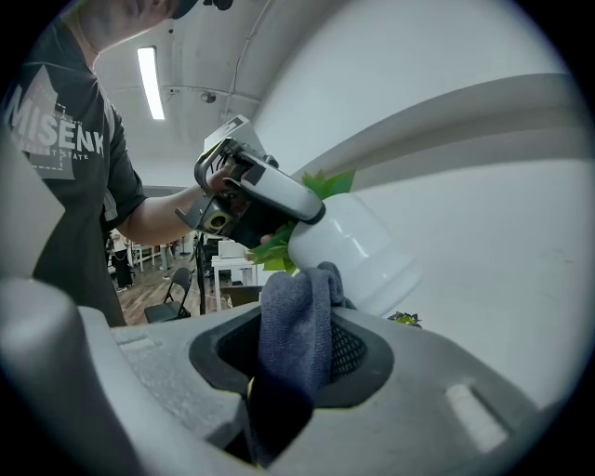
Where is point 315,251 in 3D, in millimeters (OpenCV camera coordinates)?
(16, 14, 117)

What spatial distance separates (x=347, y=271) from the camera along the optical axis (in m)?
0.10

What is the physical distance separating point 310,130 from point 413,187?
1.816ft

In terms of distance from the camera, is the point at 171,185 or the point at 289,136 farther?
the point at 171,185

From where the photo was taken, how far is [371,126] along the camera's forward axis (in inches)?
14.39

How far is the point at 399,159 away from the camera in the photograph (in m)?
0.43

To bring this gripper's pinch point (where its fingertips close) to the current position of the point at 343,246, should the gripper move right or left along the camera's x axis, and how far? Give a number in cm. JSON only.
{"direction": "right", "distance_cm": 4.5}

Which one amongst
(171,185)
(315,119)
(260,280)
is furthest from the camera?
(171,185)

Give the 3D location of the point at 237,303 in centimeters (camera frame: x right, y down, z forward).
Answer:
(-57.3, 67.6, 124.1)

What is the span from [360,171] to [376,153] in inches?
4.18

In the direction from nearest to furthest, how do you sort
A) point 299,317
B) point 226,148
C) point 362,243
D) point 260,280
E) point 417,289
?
point 299,317
point 362,243
point 226,148
point 417,289
point 260,280

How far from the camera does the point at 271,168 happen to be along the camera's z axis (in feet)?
0.39

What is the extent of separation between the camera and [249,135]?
14.7 cm

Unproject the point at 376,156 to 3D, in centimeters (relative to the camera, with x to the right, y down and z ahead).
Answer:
(34.6, -33.4, 50.8)

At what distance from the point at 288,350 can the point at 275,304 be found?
0.03m

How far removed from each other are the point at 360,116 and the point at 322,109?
277 millimetres

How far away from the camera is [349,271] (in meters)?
0.10

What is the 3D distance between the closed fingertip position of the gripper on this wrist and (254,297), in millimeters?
1296

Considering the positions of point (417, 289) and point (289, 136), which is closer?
point (417, 289)

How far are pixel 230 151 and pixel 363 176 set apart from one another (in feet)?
1.98

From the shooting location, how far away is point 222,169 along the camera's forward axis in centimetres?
15.1

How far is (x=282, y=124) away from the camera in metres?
0.93

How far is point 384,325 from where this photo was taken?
6.1 centimetres

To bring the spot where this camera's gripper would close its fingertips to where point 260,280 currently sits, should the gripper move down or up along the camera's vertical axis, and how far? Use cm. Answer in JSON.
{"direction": "down", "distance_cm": 56.7}

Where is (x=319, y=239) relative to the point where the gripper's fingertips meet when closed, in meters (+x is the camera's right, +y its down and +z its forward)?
(0.026, -0.049, 0.009)

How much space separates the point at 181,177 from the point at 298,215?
11.421 feet

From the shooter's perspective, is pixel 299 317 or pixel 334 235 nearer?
pixel 299 317
